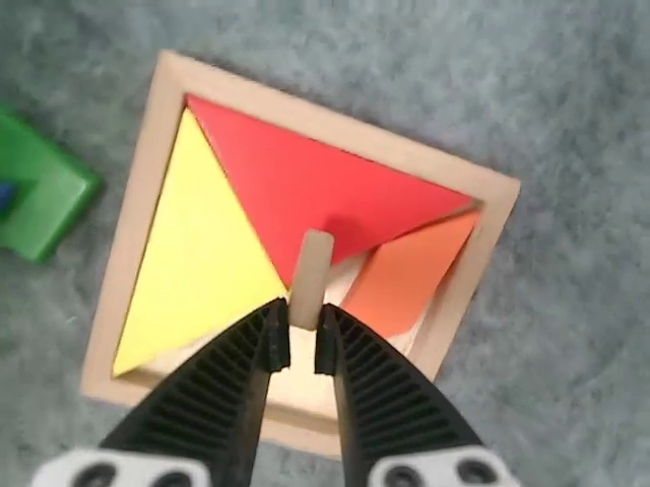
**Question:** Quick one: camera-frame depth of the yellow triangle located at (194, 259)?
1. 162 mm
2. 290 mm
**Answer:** 1

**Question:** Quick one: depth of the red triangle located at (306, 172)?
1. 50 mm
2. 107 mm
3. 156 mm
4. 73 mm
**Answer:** 3

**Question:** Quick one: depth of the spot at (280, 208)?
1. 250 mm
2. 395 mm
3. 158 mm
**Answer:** 3

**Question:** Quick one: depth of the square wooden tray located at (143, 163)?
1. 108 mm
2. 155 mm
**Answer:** 2

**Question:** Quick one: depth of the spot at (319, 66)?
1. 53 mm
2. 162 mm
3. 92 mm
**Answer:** 2

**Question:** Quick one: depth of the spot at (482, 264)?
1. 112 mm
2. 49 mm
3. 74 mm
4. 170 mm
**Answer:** 4

